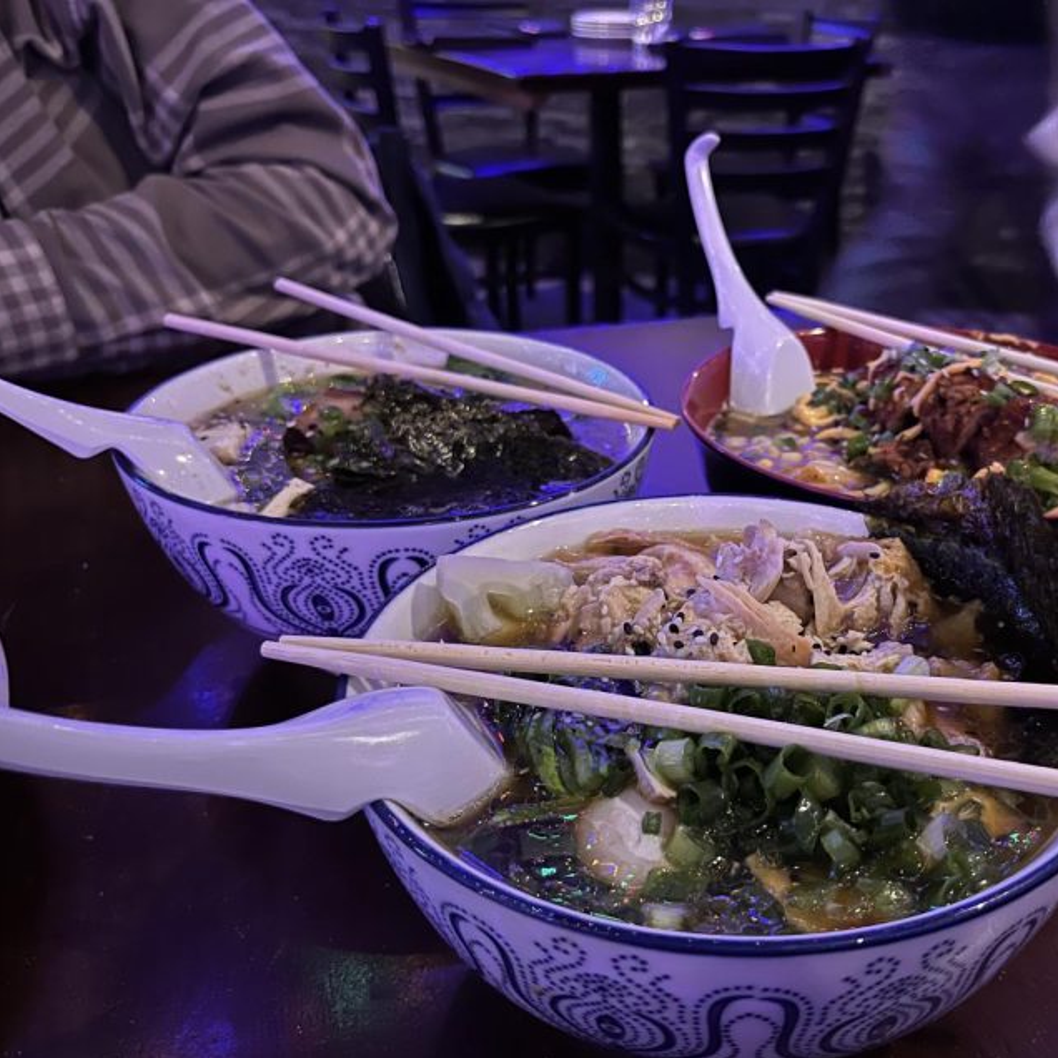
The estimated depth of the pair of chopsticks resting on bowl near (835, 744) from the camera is 31.8 centimetres.
